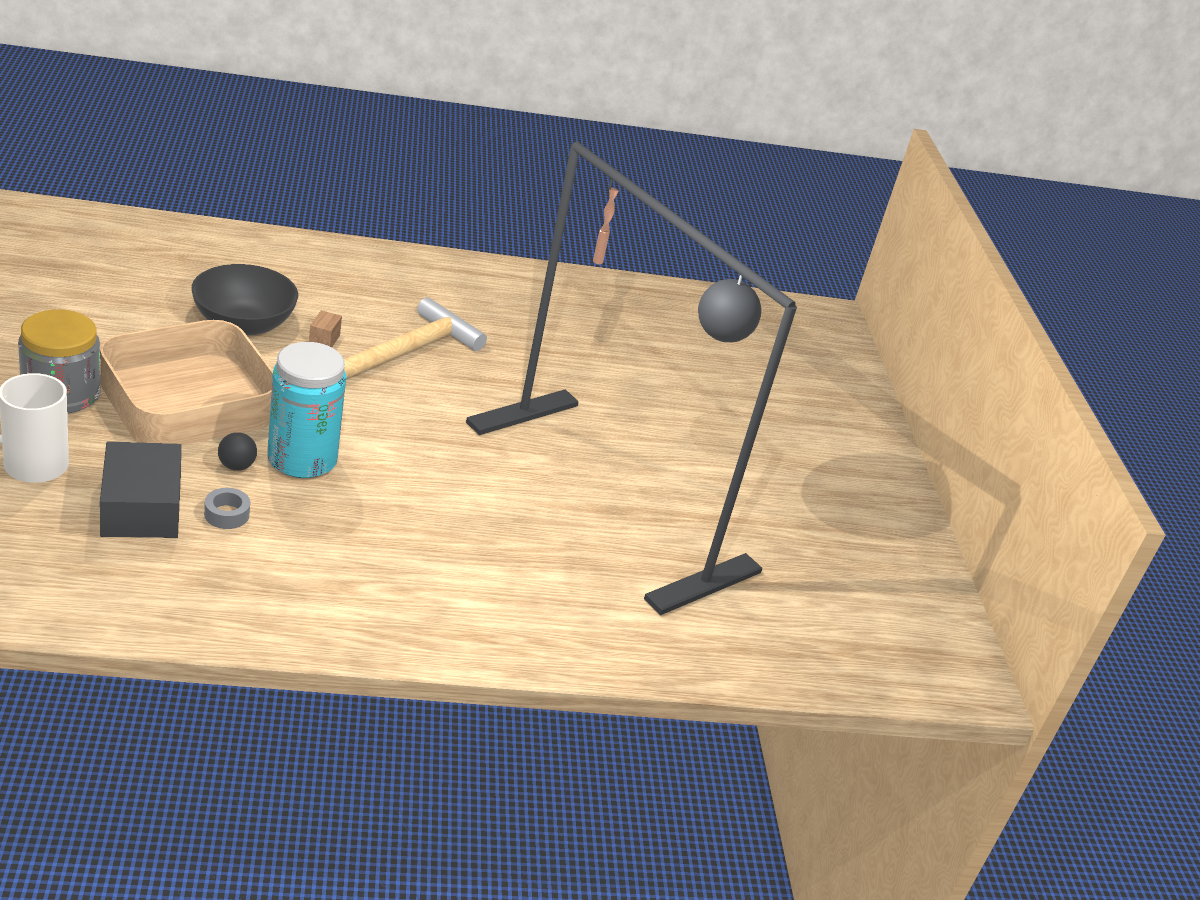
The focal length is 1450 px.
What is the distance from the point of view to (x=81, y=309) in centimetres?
189.0

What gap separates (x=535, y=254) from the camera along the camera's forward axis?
3.82 metres

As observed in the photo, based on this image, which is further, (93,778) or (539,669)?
(93,778)

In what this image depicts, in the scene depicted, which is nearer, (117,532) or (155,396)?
(117,532)

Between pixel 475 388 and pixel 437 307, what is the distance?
0.16 m

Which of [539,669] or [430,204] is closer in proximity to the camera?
[539,669]

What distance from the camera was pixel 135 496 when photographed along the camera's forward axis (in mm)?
1547

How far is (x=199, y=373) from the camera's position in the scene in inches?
71.78

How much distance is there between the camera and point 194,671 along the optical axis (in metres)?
1.45

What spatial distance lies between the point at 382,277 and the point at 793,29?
2.75 meters

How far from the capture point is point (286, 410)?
1643 mm

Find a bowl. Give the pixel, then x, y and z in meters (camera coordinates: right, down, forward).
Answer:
(245,296), at (-0.481, -0.208, 1.966)

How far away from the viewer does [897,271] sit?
2.16 metres

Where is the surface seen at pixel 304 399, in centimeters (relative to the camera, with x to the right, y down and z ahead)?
(-33.2, -5.7, 162.9)

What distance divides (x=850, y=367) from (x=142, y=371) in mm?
1001

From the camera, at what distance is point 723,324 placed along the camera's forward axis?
4.933 feet

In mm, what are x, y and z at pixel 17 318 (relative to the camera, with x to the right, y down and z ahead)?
(-743, -168, 1848)

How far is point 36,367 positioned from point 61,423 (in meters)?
0.12
